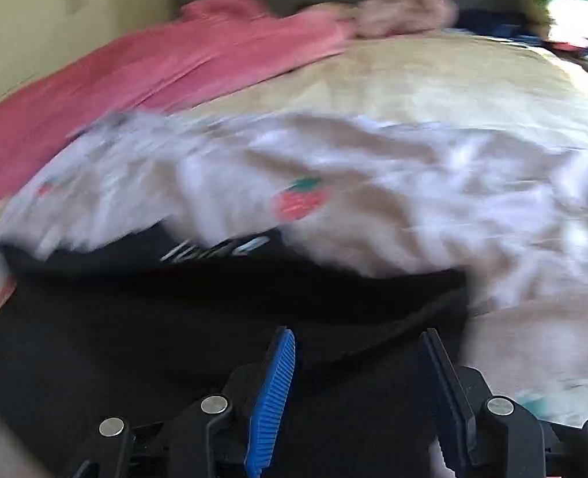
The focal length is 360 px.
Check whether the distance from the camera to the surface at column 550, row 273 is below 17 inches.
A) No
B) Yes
B)
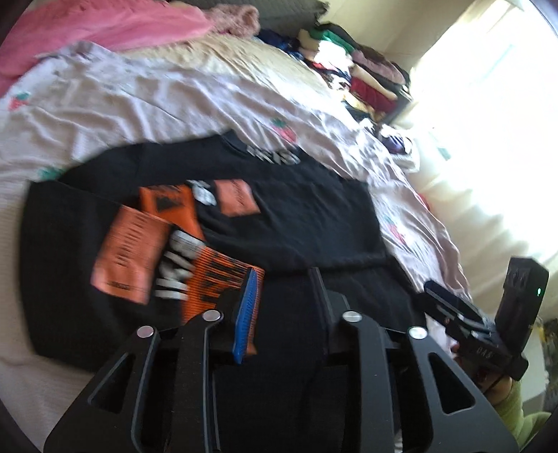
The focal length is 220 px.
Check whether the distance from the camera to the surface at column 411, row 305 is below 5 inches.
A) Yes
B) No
B)
